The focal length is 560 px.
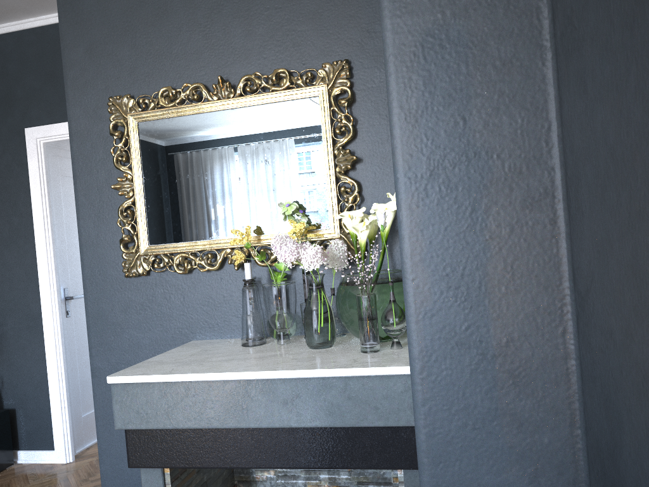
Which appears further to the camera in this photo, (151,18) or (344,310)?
(151,18)

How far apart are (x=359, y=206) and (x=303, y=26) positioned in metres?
0.74

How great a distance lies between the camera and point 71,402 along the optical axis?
3.95 m

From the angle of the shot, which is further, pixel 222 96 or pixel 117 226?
pixel 117 226

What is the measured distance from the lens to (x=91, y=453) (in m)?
3.95

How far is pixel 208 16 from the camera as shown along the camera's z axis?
2.30 m

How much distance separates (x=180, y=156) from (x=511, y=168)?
1.63 metres

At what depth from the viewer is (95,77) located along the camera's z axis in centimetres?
242

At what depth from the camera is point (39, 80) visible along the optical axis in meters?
3.79

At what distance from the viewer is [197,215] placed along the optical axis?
232 centimetres

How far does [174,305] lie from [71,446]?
2119 millimetres

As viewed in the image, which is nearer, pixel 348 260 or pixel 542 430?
pixel 542 430

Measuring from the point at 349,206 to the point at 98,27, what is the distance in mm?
1350

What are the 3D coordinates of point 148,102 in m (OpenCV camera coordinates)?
(-0.74, -0.63, 2.35)

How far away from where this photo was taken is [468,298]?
1041mm

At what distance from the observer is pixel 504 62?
101cm

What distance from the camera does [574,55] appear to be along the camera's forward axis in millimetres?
848

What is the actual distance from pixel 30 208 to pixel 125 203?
1.88m

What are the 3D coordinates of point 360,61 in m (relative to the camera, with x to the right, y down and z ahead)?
(0.14, -0.74, 2.17)

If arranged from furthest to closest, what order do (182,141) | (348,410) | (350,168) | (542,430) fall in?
1. (182,141)
2. (350,168)
3. (348,410)
4. (542,430)

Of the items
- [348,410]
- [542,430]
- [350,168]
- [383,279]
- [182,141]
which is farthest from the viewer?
[182,141]

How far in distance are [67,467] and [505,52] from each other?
12.5 ft

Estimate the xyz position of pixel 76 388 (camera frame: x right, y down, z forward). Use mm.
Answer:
(-1783, 976, 4037)
